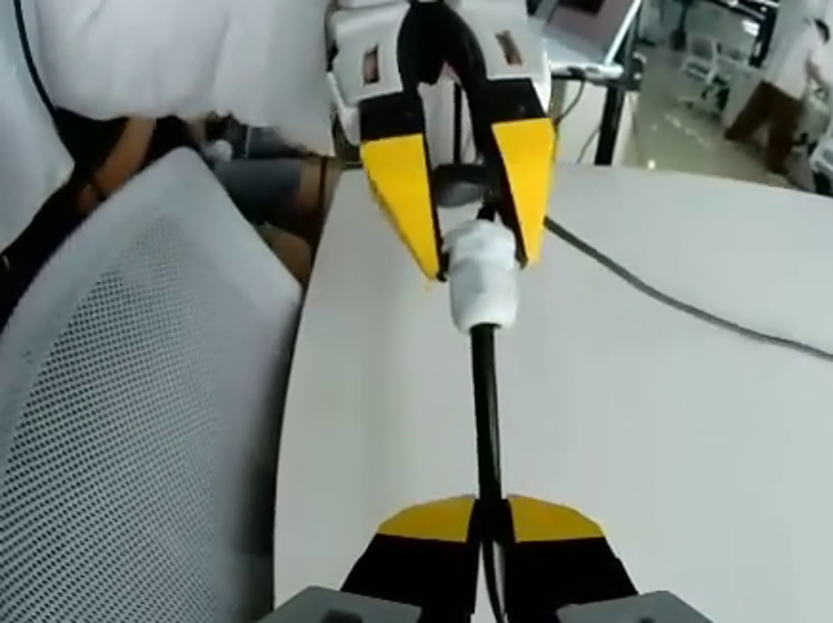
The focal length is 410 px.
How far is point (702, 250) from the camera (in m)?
0.408
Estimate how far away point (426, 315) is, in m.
0.317
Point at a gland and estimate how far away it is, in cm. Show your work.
Location: (479, 284)
Edge pixels: (446, 277), (517, 273)
Size in the image = sqrt((517 - 446)**2 + (277 - 273)**2) = 71 px
Physical size ~ 2.1 cm
Depth = focal length * physical size / size in the image = 410 * 2.1 / 71 = 12.1 cm
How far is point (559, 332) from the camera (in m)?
0.311
